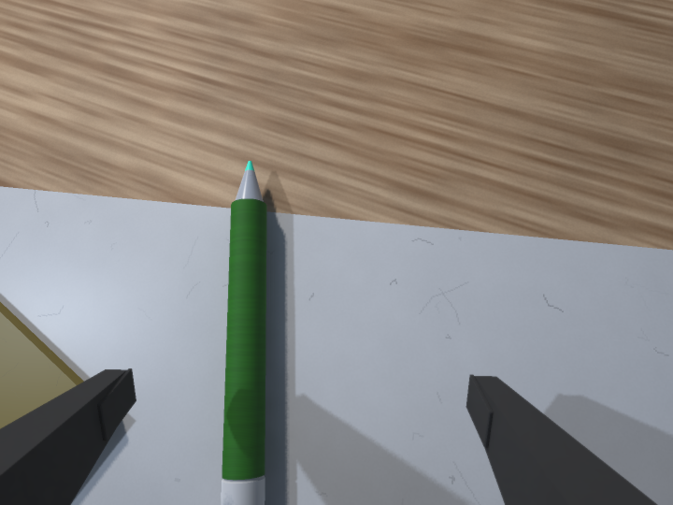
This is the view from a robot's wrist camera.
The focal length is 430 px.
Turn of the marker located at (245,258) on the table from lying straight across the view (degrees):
88
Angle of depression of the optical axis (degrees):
72
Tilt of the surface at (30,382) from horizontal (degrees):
0
